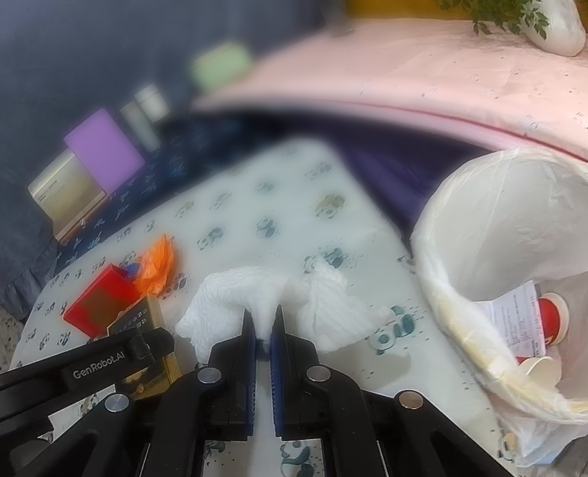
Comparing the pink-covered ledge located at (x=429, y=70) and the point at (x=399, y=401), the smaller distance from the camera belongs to the point at (x=399, y=401).
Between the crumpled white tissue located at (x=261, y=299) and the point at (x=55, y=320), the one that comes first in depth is the crumpled white tissue located at (x=261, y=299).
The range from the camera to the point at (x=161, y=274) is 0.300 m.
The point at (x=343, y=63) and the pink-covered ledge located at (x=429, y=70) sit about 0.242 m from each other.
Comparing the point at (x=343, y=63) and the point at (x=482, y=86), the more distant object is the point at (x=343, y=63).
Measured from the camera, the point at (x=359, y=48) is 0.643 m away.
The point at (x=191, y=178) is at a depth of 0.697 m.
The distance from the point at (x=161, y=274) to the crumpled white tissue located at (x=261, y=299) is 0.221 m.
